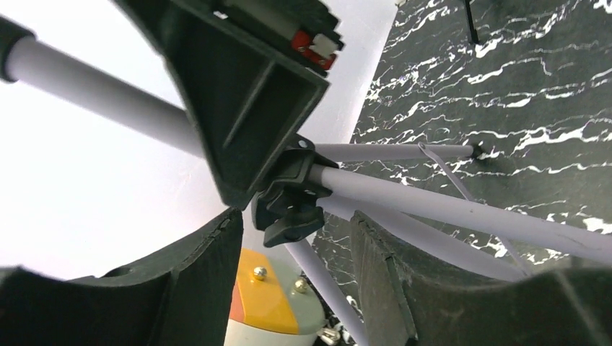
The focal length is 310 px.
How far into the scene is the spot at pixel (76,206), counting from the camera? ~53 centimetres
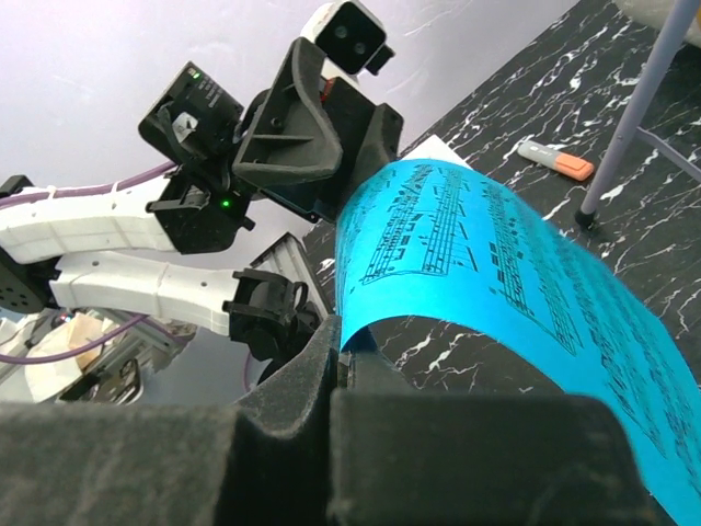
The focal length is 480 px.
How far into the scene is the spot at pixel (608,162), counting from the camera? ~39 centimetres
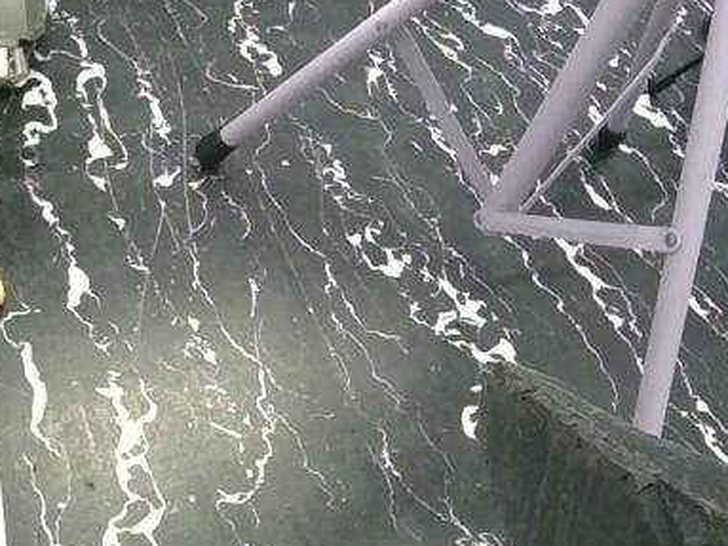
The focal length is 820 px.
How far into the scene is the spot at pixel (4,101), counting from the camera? ~51 centimetres
